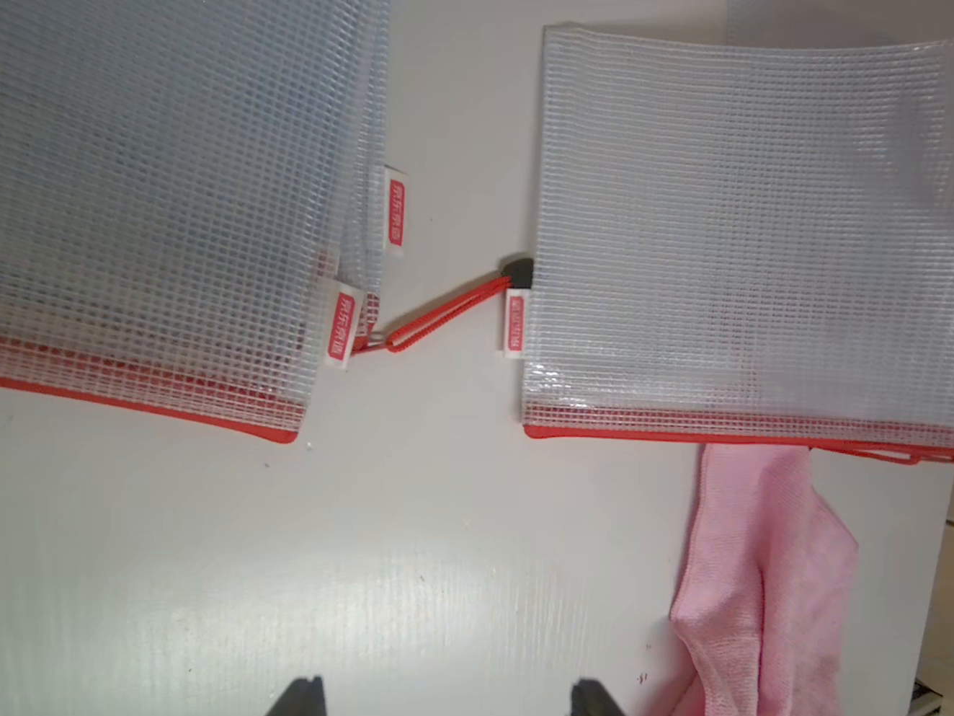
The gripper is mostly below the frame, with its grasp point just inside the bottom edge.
* **side offset from the gripper to the pink cloth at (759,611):** right by 21.2 cm
